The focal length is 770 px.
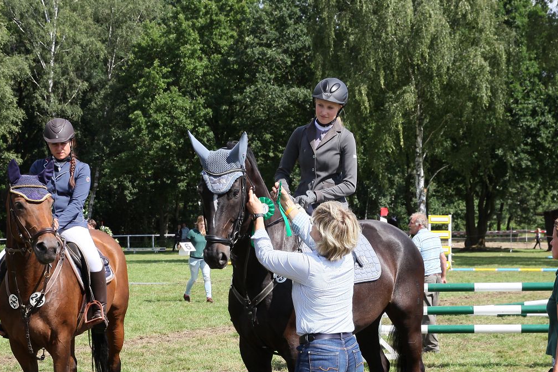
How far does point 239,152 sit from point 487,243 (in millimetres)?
58319

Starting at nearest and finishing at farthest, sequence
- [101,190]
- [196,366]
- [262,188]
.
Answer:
[262,188] < [196,366] < [101,190]

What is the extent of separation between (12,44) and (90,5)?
619cm

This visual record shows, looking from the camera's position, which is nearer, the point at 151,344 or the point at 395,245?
the point at 395,245

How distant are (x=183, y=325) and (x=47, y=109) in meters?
38.2

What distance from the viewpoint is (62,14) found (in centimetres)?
5090

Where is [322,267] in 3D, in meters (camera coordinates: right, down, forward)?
(0.27, 0.51, 4.81)

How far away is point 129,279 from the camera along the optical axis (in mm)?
28080

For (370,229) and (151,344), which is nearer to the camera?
(370,229)

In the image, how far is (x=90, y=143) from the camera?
180 feet

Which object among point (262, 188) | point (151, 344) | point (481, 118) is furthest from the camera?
point (481, 118)

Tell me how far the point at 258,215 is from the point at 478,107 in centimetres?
3209

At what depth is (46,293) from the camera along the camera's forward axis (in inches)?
260

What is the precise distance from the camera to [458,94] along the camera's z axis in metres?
35.4

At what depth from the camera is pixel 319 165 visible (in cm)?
628

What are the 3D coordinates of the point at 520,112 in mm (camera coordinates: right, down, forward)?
(14434, -4387, 46323)

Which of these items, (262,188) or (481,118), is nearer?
(262,188)

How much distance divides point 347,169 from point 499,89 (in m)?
31.4

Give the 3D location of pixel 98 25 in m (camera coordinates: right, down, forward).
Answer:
(-12.77, -11.29, 56.16)

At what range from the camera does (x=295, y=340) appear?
18.1 ft

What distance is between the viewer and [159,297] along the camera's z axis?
68.3 ft

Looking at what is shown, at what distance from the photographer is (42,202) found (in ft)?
20.6

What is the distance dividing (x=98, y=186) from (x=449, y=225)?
33063 millimetres
